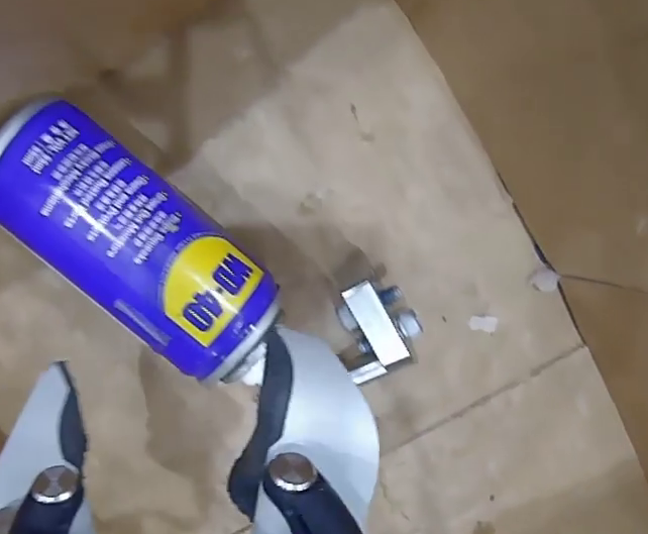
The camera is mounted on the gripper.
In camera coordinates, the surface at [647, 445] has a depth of 19.7 centimetres.
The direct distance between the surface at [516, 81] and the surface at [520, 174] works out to 3.4 centimetres.
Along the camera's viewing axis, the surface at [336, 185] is 18.0 centimetres out.
